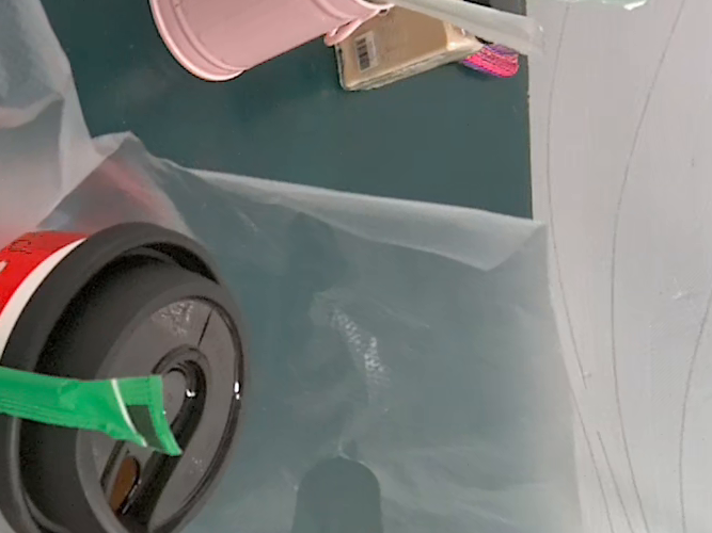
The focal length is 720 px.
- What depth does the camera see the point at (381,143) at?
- 57.9 centimetres
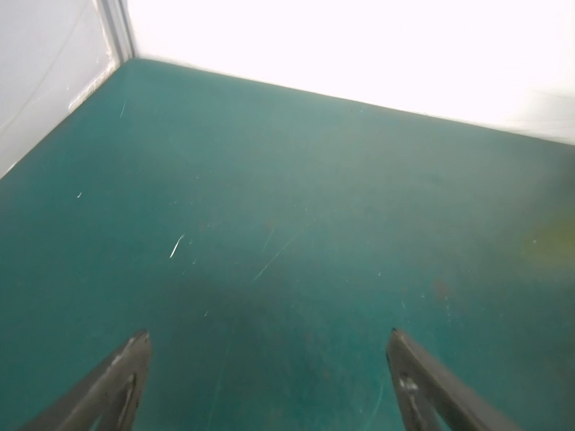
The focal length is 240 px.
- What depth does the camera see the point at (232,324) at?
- 16.7 centimetres
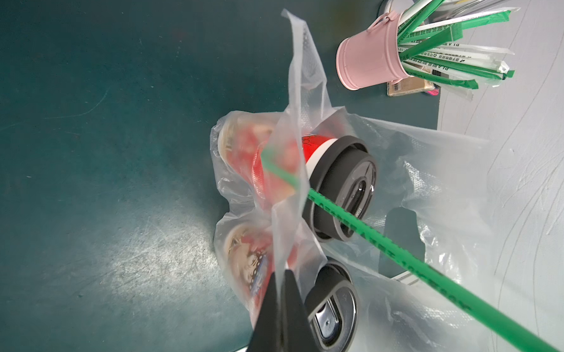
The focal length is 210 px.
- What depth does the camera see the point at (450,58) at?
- 30.2 centimetres
